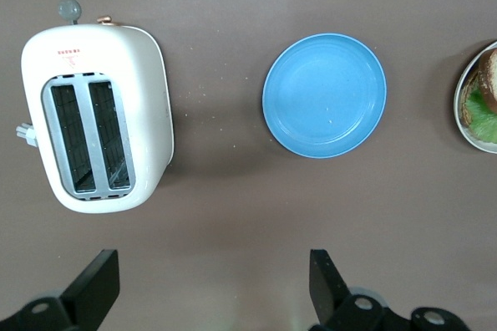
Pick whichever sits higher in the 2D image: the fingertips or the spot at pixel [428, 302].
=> the fingertips
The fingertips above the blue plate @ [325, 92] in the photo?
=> no
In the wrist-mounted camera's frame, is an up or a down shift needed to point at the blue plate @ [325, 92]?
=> up
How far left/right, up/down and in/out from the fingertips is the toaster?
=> left by 5.9 inches, up by 1.9 inches, forward by 8.7 inches
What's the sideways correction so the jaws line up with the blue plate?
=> right by 6.1 inches
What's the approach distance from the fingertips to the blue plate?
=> about 14.7 inches
